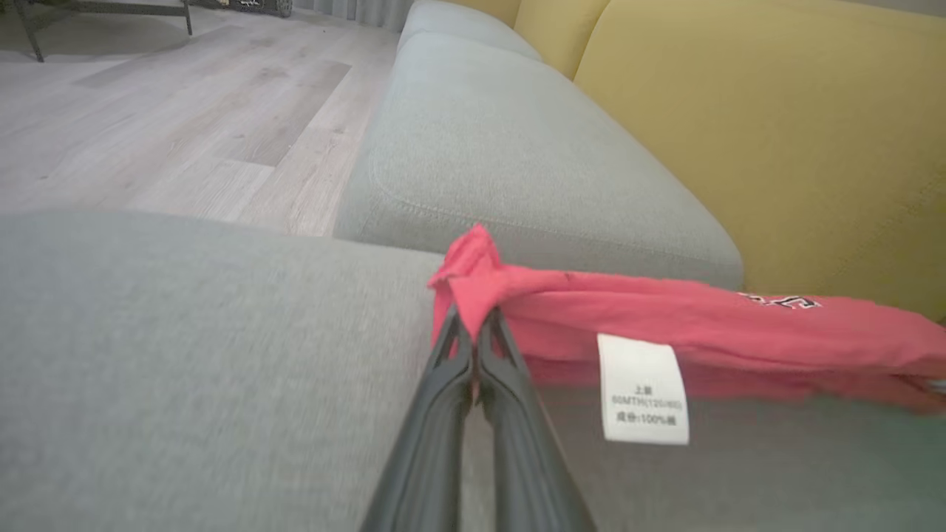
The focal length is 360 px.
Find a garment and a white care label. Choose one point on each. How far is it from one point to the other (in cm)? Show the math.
Garment: pixel (664, 315), depth ≈ 12.6 cm
White care label: pixel (644, 387), depth ≈ 10.8 cm
Difference in the image plane ≈ 2.6 cm
Depth difference = 12.6 - 10.8 = 1.8 cm
Straight-line distance = √(difference in the image plane² + depth difference²) = √(2.6² + 1.8²) = 3.2 cm
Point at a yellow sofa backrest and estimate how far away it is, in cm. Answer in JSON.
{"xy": [775, 126], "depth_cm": 53.2}
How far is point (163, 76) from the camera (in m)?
1.217
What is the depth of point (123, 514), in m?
0.111
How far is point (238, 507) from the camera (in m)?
0.121
